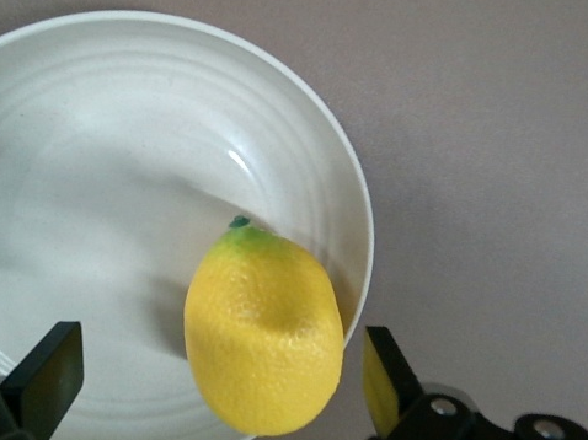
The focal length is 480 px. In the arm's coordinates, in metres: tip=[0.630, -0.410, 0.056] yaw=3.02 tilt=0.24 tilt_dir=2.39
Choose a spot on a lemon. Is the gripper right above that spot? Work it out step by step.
Lemon: pixel (263, 330)
Where the gripper would land: (223, 346)
Offset right in the image ≈ 0.014 m
Offset up in the image ≈ 0.007 m
Image right, in the arm's axes = (cos(yaw), sin(yaw)) = (cos(3.02), sin(3.02)) = (-0.993, 0.121)
Image up, in the arm's axes = (-sin(yaw), cos(yaw)) = (-0.121, -0.993)
Move = offset right × image right + offset up × image up = 0.014 × (-0.993, 0.121) + 0.007 × (-0.121, -0.993) = (-0.015, -0.005) m
New position = tip + move = (0.630, -0.410) + (-0.015, -0.005) = (0.615, -0.415) m
Distance to move = √((-0.015)² + (-0.005)²) = 0.016 m
Lined up (within 0.02 m)? 0.016 < 0.02, so yes
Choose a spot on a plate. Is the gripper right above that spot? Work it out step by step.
Plate: pixel (41, 176)
Where the gripper would land: (223, 346)
Offset right in the image ≈ -0.064 m
Offset up in the image ≈ 0.055 m
Image right, in the arm's axes = (cos(yaw), sin(yaw)) = (cos(3.02), sin(3.02)) = (-0.993, 0.121)
Image up, in the arm's axes = (-sin(yaw), cos(yaw)) = (-0.121, -0.993)
Move = offset right × image right + offset up × image up = -0.064 × (-0.993, 0.121) + 0.055 × (-0.121, -0.993) = (0.057, -0.062) m
New position = tip + move = (0.630, -0.410) + (0.057, -0.062) = (0.687, -0.472) m
Distance to move = √(0.057² + (-0.062)²) = 0.084 m
Lined up (within 0.02 m)? 0.084 ≥ 0.02, so no
